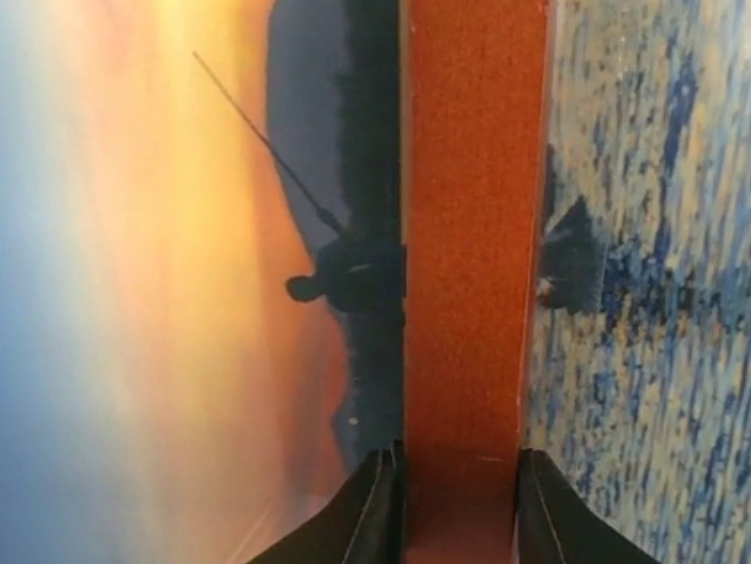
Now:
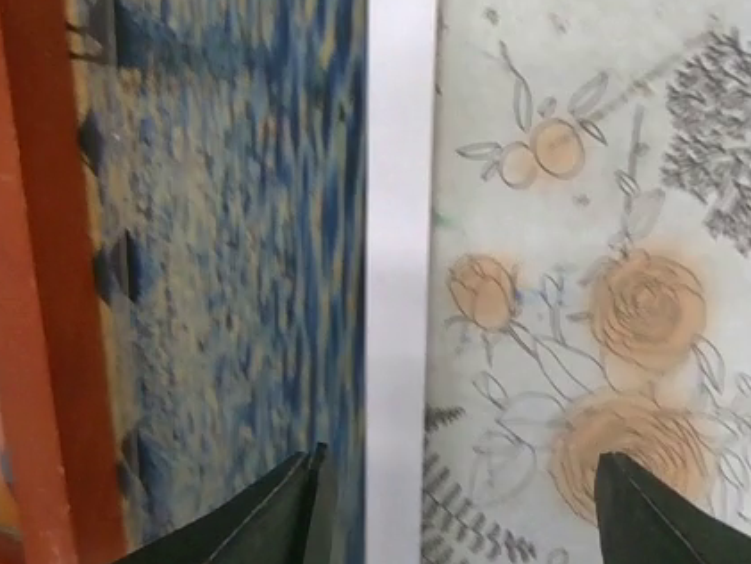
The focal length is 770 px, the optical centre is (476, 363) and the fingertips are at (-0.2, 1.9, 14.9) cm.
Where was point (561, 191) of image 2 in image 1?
out of view
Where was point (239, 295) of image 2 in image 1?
out of view
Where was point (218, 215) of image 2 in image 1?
[695, 488]
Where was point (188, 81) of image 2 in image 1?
[681, 331]
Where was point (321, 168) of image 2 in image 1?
out of view
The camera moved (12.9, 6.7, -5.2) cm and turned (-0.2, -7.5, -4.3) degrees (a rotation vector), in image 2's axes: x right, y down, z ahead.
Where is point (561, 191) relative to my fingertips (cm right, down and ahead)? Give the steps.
Match in image 1: out of view, so can't triangulate
Depth: about 17.7 cm
Right of the camera = (x - centre x) * depth / focal length = (561 - 476) * 17.7 / 770 = 2.0 cm
Down from the camera = (y - centre y) * depth / focal length = (191 - 363) * 17.7 / 770 = -4.0 cm
Offset = (right, down, depth) - fingertips = (2.0, -4.0, 17.7) - (-0.2, 1.9, 14.9) = (2.2, -5.9, 2.8) cm
Between the fingers? no
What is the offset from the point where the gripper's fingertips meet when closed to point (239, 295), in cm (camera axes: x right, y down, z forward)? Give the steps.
Match in image 1: out of view, so can't triangulate
Depth: about 20.5 cm
Right of the camera = (x - centre x) * depth / focal length = (239 - 476) * 20.5 / 770 = -6.3 cm
Down from the camera = (y - centre y) * depth / focal length = (295 - 363) * 20.5 / 770 = -1.8 cm
Offset = (right, down, depth) - fingertips = (-6.3, -1.8, 20.5) - (-0.2, 1.9, 14.9) = (-6.1, -3.7, 5.6) cm
Between the fingers? no
